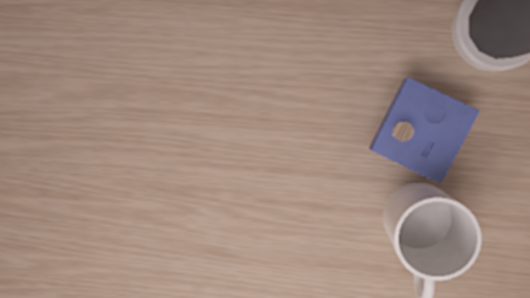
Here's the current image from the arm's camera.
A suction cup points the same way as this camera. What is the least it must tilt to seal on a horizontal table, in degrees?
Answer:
10
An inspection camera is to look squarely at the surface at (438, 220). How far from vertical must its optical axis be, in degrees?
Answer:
0
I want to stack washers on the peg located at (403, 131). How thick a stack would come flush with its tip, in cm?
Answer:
0.9
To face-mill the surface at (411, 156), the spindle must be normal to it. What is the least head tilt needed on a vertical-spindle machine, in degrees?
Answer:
0
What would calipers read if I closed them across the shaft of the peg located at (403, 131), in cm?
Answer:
2.0
